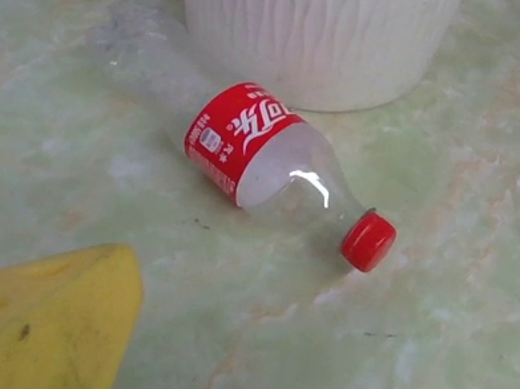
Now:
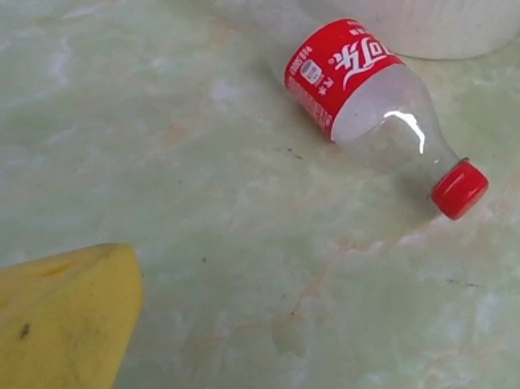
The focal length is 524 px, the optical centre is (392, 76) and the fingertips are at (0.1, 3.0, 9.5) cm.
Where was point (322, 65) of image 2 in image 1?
[221, 132]
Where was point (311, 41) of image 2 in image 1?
[209, 109]
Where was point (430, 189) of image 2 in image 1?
[339, 244]
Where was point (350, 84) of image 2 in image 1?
[250, 148]
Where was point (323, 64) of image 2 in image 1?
[222, 131]
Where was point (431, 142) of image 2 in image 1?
[336, 197]
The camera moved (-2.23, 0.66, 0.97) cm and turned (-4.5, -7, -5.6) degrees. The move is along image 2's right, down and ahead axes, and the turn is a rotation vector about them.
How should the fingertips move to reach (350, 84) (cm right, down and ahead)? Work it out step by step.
Match in image 1: (250, 148)
Lens distortion: small
With the camera's turn undone = (250, 148) rotated by (4.5, 7, 5.6) degrees = (313, 95)
Shift in x = 313 - 350 = -37 px
Pixels from centre = 313 - 392 = -79 px
Depth = (focal length * move right - pixels from centre * move ahead) / shift = (524 * (-2.23) - (-79) * 0.97) / (-37) = (-1168.52 - (-76.63)) / (-37) = -1091.89 / (-37) = 29.5 cm
Right of the camera = (x - centre x) * depth / focal length = (350 - 392) * 29.5 / 524 = -2.4 cm
Down from the camera = (y - centre y) * depth / focal length = (84 - 76) * 29.5 / 524 = 0.5 cm
From the fingertips = (right, down, depth) - fingertips = (-2.4, 0.5, 29.5) - (0.1, 3.0, 9.5) = (-2.5, -2.5, 20.0) cm
Would the fingertips close on that exact spot? no
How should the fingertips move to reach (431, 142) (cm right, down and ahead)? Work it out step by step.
Match in image 1: (336, 197)
Lens distortion: small
With the camera's turn undone = (336, 197) rotated by (4.5, 7, 5.6) degrees = (391, 151)
Shift in x = 391 - 431 = -40 px
Pixels from centre = 391 - 392 = -1 px
Depth = (focal length * move right - pixels from centre * move ahead) / shift = (524 * (-2.23) - (-1) * 0.97) / (-40) = (-1168.52 - (-0.97)) / (-40) = -1167.55 / (-40) = 29.2 cm
Right of the camera = (x - centre x) * depth / focal length = (431 - 392) * 29.2 / 524 = 2.2 cm
Down from the camera = (y - centre y) * depth / focal length = (142 - 76) * 29.2 / 524 = 3.7 cm
From the fingertips = (right, down, depth) - fingertips = (2.2, 3.7, 29.2) - (0.1, 3.0, 9.5) = (2.1, 0.7, 19.7) cm
Would the fingertips close on that exact spot? no
